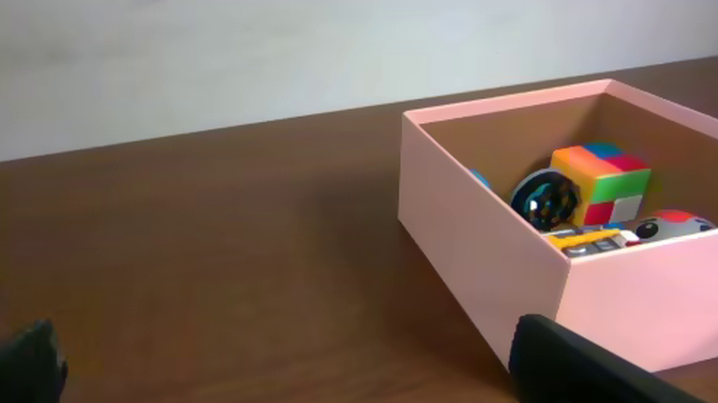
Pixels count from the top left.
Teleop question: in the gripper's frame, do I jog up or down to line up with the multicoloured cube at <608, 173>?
down

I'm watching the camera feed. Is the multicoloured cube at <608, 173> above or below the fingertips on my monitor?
above

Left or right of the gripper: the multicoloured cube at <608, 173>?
right

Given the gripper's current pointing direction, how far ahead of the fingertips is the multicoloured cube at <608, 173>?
256 mm

